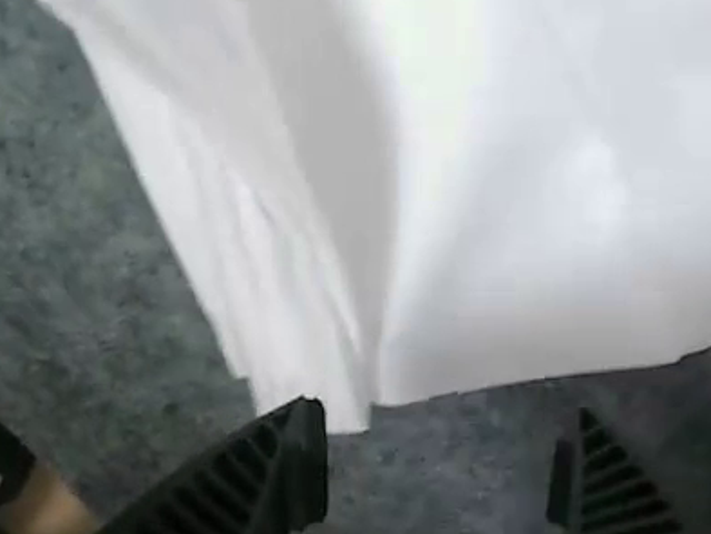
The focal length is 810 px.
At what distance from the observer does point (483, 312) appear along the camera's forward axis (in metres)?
0.149

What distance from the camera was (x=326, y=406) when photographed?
16.4 centimetres

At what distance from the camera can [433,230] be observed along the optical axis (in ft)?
0.468

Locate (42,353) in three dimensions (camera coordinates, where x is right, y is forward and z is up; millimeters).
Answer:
(-62, 165, -17)

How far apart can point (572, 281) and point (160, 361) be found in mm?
82

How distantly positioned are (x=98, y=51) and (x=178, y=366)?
62 mm

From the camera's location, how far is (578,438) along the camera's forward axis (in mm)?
114

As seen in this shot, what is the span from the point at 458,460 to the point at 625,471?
2.51 inches

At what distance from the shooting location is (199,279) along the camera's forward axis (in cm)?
15.4

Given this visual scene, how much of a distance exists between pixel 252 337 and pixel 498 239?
0.051 m

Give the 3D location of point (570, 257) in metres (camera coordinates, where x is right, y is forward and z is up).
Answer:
(0.038, 0.144, 0.002)

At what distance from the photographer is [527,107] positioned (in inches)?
5.24

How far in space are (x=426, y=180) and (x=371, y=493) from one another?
0.073 metres

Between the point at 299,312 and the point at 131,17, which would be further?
the point at 299,312

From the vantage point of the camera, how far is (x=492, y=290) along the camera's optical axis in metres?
0.147

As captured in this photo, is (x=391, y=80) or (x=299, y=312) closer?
(x=391, y=80)

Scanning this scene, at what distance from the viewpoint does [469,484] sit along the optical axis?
17.0 cm

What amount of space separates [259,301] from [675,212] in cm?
7.7

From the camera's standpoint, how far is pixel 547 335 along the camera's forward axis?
5.92 inches

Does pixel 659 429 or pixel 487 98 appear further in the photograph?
pixel 659 429

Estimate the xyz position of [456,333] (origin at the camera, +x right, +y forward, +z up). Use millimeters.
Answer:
(19, 151, -13)
